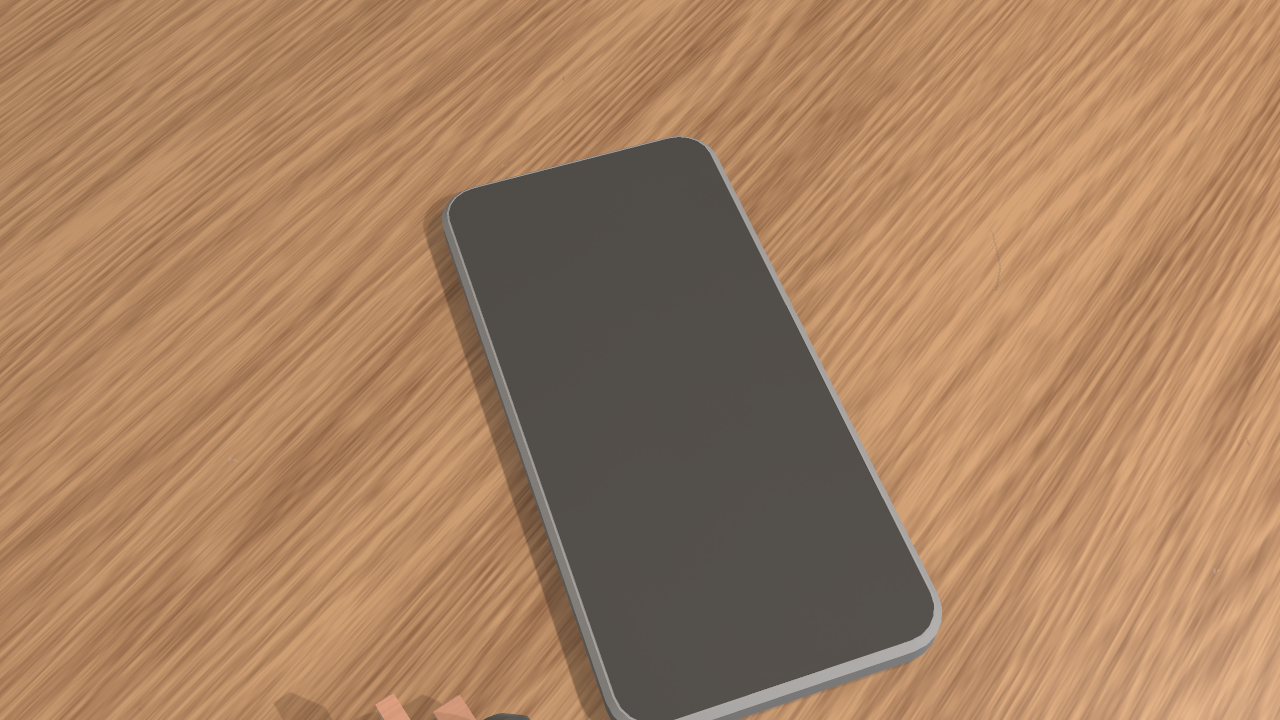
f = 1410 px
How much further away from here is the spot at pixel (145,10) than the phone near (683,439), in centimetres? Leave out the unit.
9.4
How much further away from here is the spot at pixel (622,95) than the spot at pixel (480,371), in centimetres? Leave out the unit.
5.3
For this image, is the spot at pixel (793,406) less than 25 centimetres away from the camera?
No.
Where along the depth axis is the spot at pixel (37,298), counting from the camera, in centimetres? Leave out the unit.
35.7
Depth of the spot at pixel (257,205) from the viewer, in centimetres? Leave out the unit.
37.4
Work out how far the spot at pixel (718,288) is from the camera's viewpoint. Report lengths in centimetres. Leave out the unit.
34.7
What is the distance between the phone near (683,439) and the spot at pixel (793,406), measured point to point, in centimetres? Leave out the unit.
2.7
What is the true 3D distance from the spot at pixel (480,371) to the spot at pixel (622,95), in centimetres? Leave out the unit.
10.0
